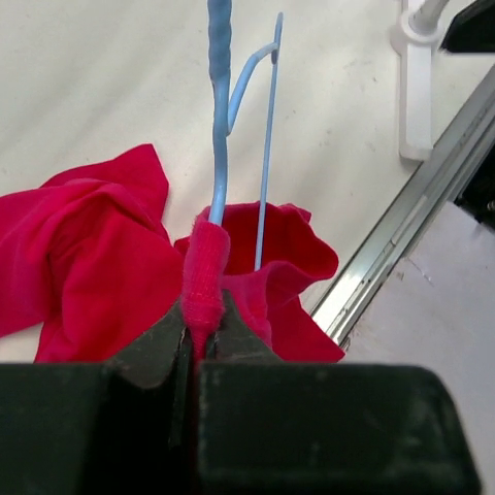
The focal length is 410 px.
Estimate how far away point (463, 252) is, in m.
0.448
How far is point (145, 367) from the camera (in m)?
0.077
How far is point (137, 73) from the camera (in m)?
0.483
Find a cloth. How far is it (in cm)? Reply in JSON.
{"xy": [73, 255], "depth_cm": 33.5}
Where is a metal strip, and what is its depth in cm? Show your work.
Location: (440, 177)
Opposite edges: (409, 180), (442, 204)
Span in pixels = sqrt((442 - 409)**2 + (204 - 180)**2) = 41 px
Physical span ~ 4.5 cm
Depth = focal length * physical span / span in pixels = 410 * 4.5 / 41 = 45.0 cm
